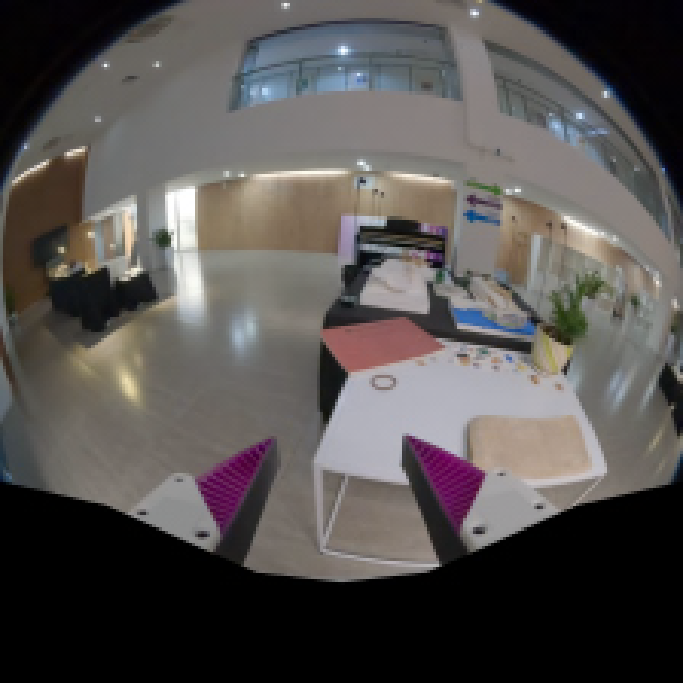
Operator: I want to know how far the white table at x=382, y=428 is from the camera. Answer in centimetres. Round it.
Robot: Maybe 58 cm.
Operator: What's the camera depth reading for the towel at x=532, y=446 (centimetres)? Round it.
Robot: Somewhere near 48 cm.
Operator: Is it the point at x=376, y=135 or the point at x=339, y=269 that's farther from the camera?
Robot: The point at x=339, y=269 is the farther one.
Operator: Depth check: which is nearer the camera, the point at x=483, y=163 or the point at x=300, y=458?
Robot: The point at x=300, y=458 is nearer.
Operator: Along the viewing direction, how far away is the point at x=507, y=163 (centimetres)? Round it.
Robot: Maybe 257 cm.
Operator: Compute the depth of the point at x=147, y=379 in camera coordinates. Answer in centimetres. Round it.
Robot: I'd estimate 182 cm.
